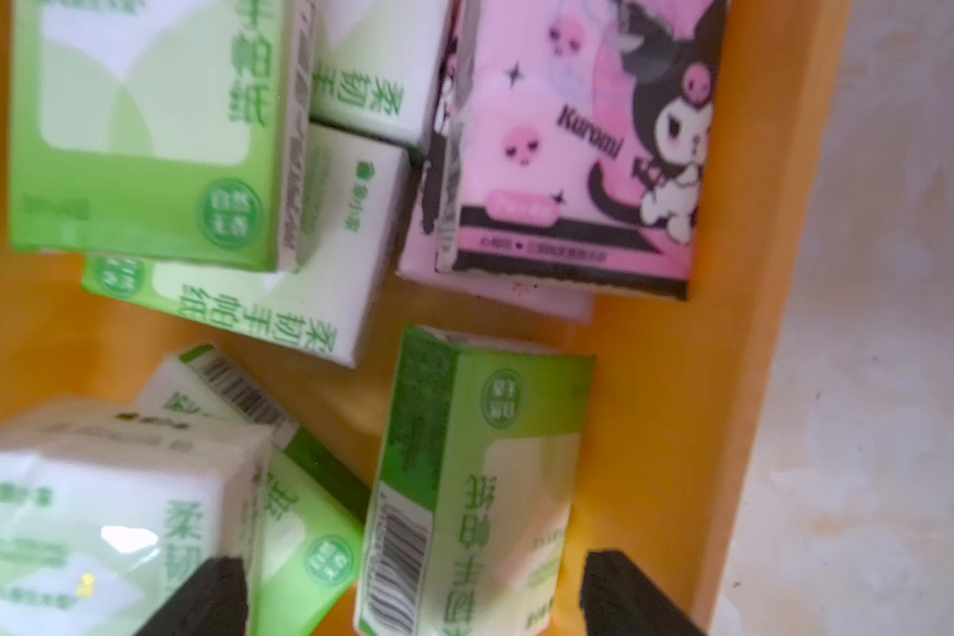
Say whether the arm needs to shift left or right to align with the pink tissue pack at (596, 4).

Right, that's it.

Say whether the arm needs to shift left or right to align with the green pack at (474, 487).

Right, that's it.

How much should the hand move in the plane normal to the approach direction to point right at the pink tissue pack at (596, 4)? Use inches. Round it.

Shift 1 in right and 4 in up.

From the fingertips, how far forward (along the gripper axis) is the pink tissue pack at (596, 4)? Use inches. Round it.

2 in in the pointing direction.

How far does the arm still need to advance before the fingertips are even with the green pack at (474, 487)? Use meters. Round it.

Estimated 0.02 m.

